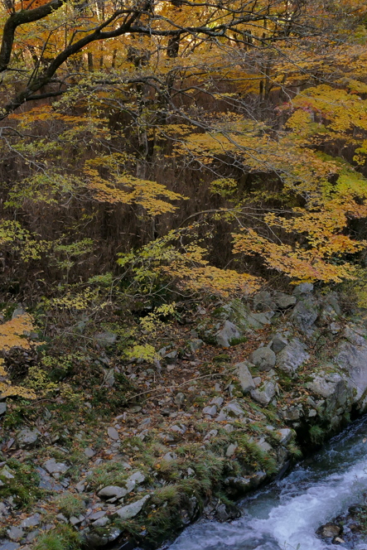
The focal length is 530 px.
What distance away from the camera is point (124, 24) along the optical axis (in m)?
5.63

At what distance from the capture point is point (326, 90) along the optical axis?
803cm

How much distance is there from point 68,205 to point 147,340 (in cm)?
209

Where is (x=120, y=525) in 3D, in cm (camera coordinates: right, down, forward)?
(-57, 230, 510)

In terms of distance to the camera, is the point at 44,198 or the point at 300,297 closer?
the point at 44,198

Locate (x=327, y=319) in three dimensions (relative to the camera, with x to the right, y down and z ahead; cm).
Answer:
(218, 66, 799)

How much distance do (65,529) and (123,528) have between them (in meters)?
0.53

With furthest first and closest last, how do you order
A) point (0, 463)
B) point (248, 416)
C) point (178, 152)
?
point (178, 152) > point (248, 416) > point (0, 463)

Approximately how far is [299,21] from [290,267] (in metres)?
3.91

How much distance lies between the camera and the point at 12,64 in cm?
771

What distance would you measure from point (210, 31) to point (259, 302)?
4.22 metres

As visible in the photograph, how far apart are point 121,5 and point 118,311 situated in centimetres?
383

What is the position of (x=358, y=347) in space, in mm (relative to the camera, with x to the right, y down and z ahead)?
(2489, 1026, 7539)

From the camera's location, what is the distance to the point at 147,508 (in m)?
5.27

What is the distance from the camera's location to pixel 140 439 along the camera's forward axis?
6.04 meters

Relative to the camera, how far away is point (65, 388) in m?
6.35

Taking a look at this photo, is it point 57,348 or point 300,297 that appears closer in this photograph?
point 57,348

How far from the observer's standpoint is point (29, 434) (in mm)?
5774

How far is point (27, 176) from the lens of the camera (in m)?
7.32

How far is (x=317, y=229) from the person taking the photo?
22.9 feet

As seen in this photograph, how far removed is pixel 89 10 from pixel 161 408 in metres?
4.80

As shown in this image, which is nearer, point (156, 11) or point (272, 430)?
point (272, 430)

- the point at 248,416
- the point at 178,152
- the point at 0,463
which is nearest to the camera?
the point at 0,463
